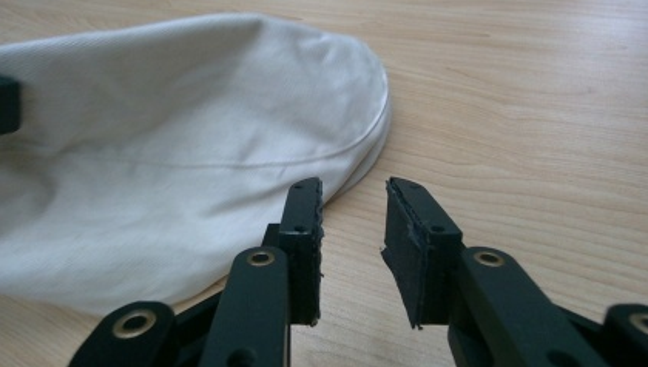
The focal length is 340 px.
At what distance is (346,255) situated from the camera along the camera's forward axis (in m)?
0.17

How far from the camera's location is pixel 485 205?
0.583ft

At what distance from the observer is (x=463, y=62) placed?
26.1 cm

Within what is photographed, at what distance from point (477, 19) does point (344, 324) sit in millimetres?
291

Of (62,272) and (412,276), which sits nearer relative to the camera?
(412,276)

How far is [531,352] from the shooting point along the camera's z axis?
48 millimetres

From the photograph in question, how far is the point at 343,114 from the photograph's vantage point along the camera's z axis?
0.19 metres

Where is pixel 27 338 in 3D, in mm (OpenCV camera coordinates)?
(-140, 73, 158)

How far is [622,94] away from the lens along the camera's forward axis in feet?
0.72

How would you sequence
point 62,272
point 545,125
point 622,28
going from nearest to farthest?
1. point 62,272
2. point 545,125
3. point 622,28

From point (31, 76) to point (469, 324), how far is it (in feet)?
0.55

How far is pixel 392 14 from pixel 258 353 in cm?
34.2

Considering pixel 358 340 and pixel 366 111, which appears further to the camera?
pixel 366 111

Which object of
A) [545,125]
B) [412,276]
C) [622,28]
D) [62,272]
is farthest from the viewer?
[622,28]

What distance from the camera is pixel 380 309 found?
5.90 inches

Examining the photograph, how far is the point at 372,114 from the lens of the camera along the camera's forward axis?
19.5 centimetres

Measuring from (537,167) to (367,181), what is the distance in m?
0.10

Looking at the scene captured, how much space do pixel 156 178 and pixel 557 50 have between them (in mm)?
301

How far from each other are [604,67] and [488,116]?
4.07 inches

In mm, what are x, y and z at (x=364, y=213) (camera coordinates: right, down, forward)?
(22, 16, 183)

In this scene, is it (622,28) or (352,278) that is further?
(622,28)

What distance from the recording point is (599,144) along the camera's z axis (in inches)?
7.70

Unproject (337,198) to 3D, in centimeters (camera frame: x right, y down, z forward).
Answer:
(0.8, 0.8, 19.2)
